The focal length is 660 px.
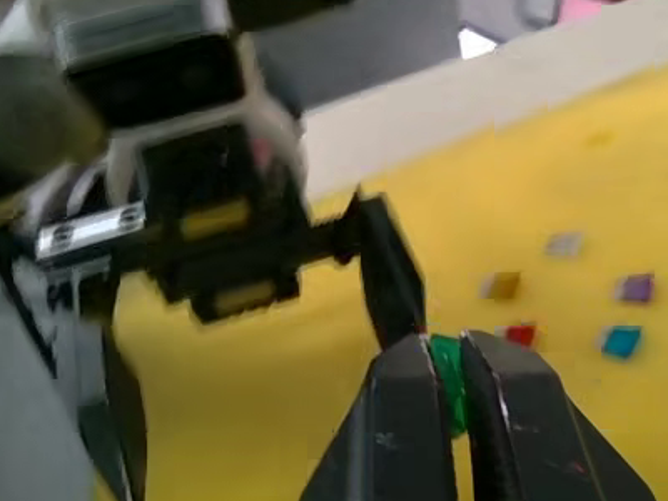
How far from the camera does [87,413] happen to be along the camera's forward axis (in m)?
0.17

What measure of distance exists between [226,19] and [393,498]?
0.452 feet

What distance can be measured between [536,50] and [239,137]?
1.795 feet

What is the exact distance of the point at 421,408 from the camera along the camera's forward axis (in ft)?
0.23

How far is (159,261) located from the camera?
20.2 centimetres

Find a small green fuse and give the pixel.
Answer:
(451, 374)

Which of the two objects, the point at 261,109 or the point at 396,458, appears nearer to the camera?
the point at 396,458

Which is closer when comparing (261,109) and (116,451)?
(116,451)

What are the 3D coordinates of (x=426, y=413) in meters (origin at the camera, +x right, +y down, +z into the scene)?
(0.010, 0.018, 0.071)

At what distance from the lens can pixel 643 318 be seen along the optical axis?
0.968 feet

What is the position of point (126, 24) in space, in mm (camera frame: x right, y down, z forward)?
(-48, -53, 164)

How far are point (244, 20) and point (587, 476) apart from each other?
157 mm

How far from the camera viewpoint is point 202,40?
166 mm

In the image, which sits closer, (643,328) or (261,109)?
(261,109)

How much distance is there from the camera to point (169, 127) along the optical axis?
205 mm

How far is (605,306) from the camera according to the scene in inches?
12.18

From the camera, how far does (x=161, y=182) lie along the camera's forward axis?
0.646 ft

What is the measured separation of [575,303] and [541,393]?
0.26m
